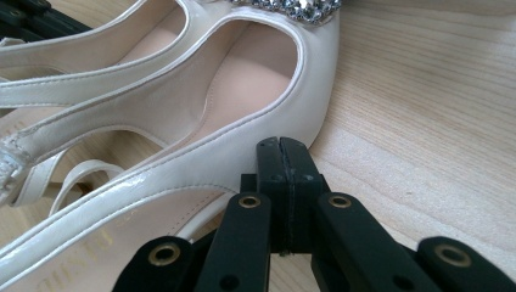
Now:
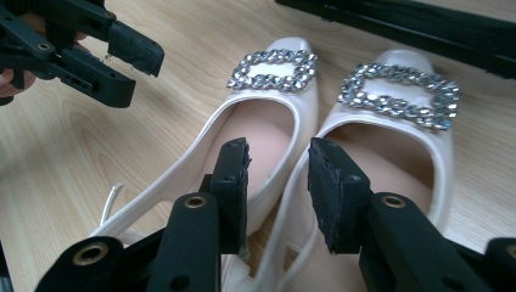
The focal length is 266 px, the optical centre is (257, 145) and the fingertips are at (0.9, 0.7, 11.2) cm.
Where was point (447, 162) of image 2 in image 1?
[313, 55]
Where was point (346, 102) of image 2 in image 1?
[229, 0]
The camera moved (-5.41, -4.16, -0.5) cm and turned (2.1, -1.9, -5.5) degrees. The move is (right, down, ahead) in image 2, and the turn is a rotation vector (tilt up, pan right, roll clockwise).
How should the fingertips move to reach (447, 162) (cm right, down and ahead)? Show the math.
In image 1: (313, 55)
Lens distortion: small
Corrected for the turn = (313, 55) rotated by (-2.1, 1.9, 5.5) degrees = (329, 71)
Parallax in x = 329 − 447 = -118 px
Pixels from centre = 329 − 257 = 72 px
Depth = (focal length × move right − pixels from centre × move ahead) ÷ parallax = (266 × (-5.41) − 72 × (-0.5)) ÷ (-118) = (-1439.06 − (-36)) ÷ (-118) = -1403.06 ÷ (-118) = 11.9 cm
Right of the camera = (x − centre x) × depth ÷ focal length = (447 − 257) × 11.9 ÷ 266 = 8.5 cm
Down from the camera = (y − centre y) × depth ÷ focal length = (162 − 145) × 11.9 ÷ 266 = 0.8 cm
From the fingertips = (right, down, depth) − fingertips = (8.5, 0.8, 11.9) − (0.9, 0.7, 11.2) = (7.6, 0.1, 0.7) cm
Between the fingers? no
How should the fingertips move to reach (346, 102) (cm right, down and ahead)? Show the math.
In image 1: (229, 0)
Lens distortion: small
Corrected for the turn = (229, 0) rotated by (-2.1, 1.9, 5.5) degrees = (252, 11)
Parallax in x = 252 − 346 = -94 px
Pixels from centre = 252 − 257 = -5 px
Depth = (focal length × move right − pixels from centre × move ahead) ÷ parallax = (266 × (-5.41) − (-5) × (-0.5)) ÷ (-94) = (-1439.06 − 2.5) ÷ (-94) = -1441.56 ÷ (-94) = 15.3 cm
Right of the camera = (x − centre x) × depth ÷ focal length = (346 − 257) × 15.3 ÷ 266 = 5.1 cm
Down from the camera = (y − centre y) × depth ÷ focal length = (102 − 145) × 15.3 ÷ 266 = -2.5 cm
From the fingertips = (right, down, depth) − fingertips = (5.1, -2.5, 15.3) − (0.9, 0.7, 11.2) = (4.2, -3.2, 4.1) cm
Between the fingers? no
